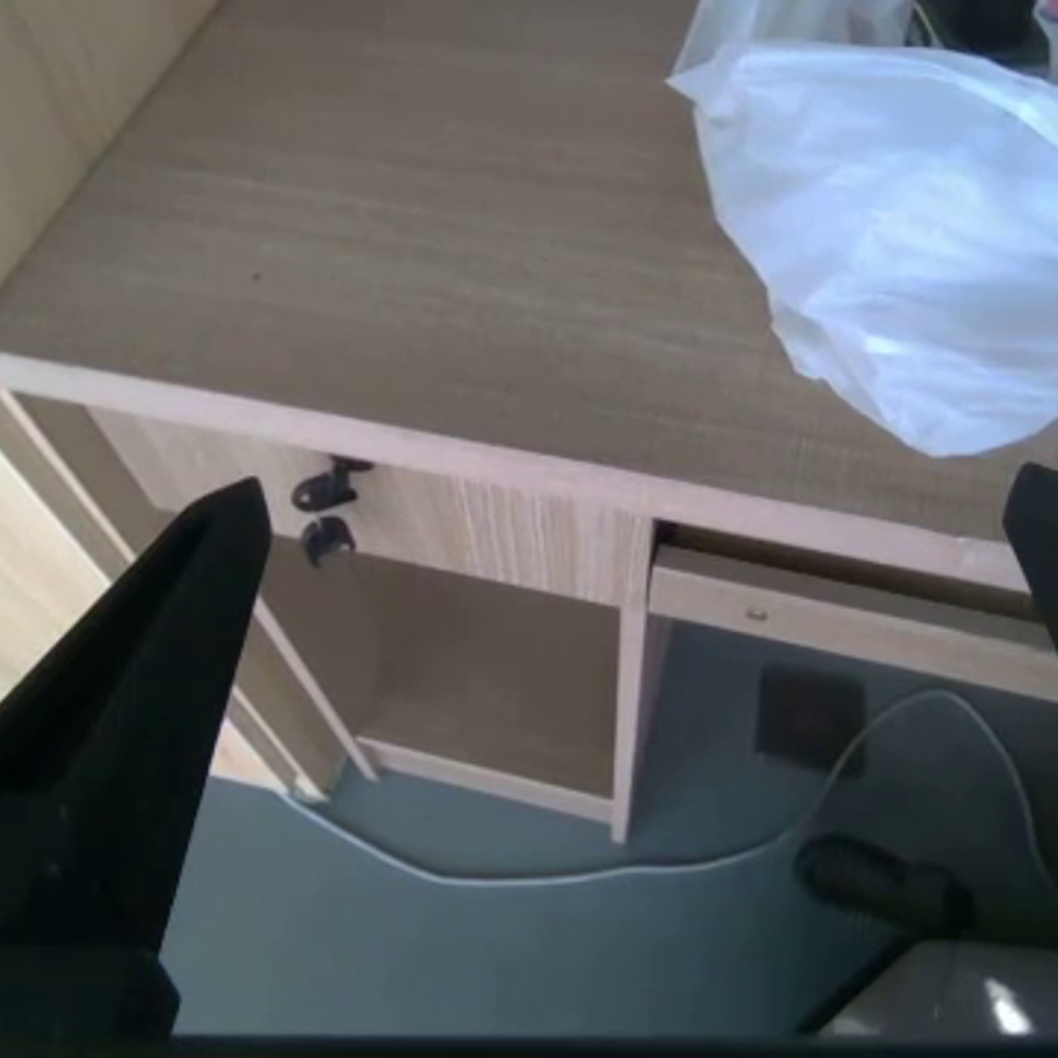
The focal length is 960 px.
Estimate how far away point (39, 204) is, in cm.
46.9
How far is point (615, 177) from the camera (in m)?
0.48
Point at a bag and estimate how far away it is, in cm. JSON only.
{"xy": [965, 201], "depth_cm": 32.7}
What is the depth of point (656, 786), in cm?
104.0
